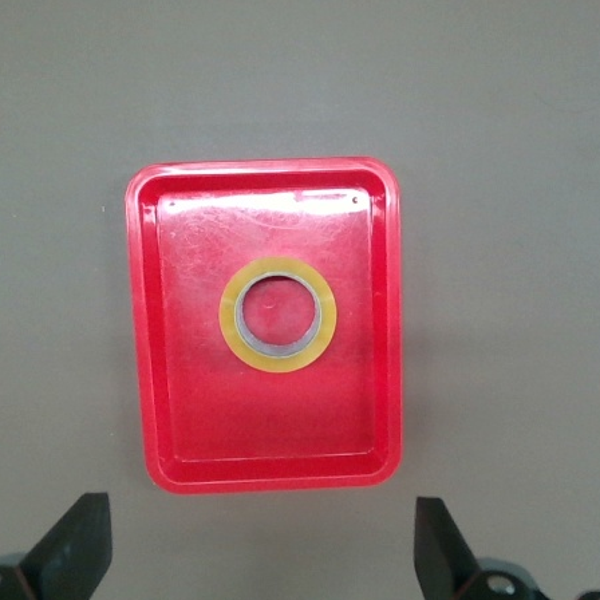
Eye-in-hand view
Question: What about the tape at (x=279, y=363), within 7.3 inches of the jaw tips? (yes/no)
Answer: No.

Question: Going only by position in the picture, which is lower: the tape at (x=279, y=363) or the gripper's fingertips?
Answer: The gripper's fingertips.

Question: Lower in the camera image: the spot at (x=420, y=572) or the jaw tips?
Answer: The spot at (x=420, y=572).

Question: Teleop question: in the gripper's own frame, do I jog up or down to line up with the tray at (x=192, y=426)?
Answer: Down.

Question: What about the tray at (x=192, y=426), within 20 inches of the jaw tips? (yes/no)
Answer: Yes.

